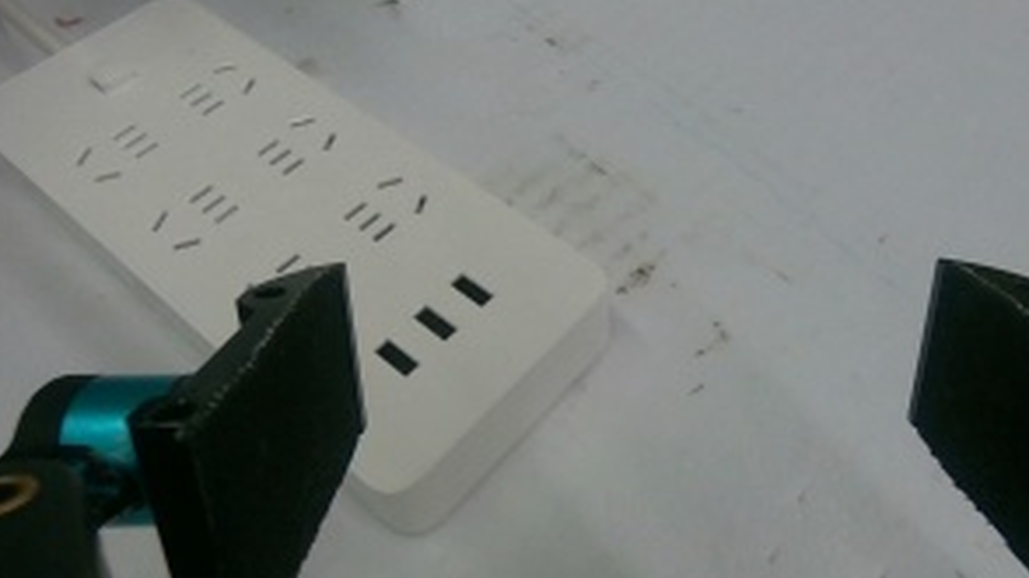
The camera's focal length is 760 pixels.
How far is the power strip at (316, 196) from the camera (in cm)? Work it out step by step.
True span ≈ 8.6 cm
Endpoints: (192, 326), (384, 127)
Apparent span = √((384 - 192)² + (326 - 127)²) = 277 px
Distance = focal length · true span / apparent span = 760 · 8.6 / 277 = 23.6 cm
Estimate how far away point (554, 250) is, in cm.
21.5
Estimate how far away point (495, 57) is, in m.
0.307
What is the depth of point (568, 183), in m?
0.269
